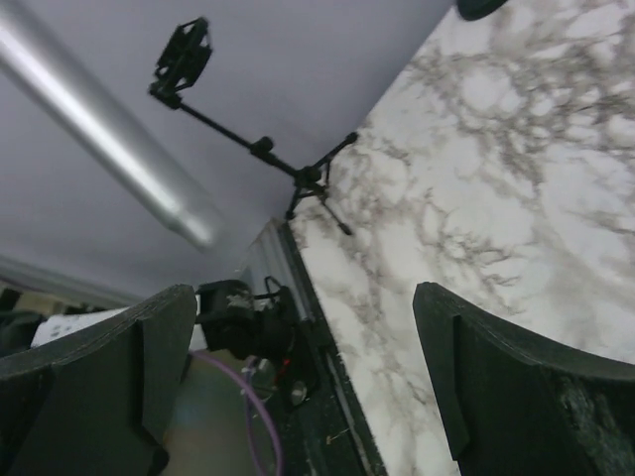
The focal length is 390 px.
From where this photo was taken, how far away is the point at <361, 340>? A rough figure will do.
Around 0.47 m

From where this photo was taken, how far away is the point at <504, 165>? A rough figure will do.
Around 0.41 m

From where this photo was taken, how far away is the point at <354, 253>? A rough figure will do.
Around 0.55 m

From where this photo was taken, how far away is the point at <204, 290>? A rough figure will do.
Around 0.50 m

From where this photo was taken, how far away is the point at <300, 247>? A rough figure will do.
Around 0.67 m

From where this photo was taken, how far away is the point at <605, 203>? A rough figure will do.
Around 0.32 m

